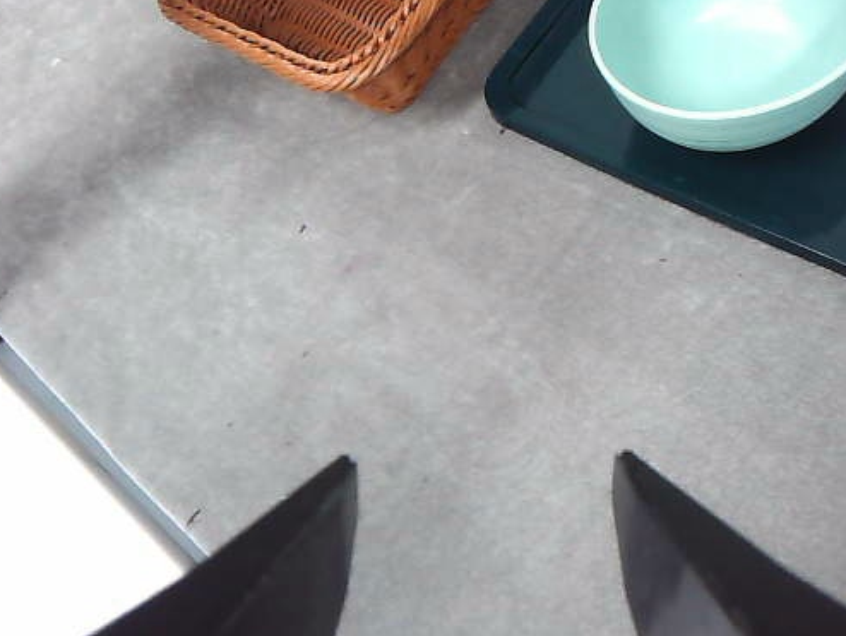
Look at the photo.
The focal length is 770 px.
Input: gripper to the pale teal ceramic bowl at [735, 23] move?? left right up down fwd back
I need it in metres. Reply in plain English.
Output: 0.124m to the right, 0.059m up and 0.297m forward in the gripper frame.
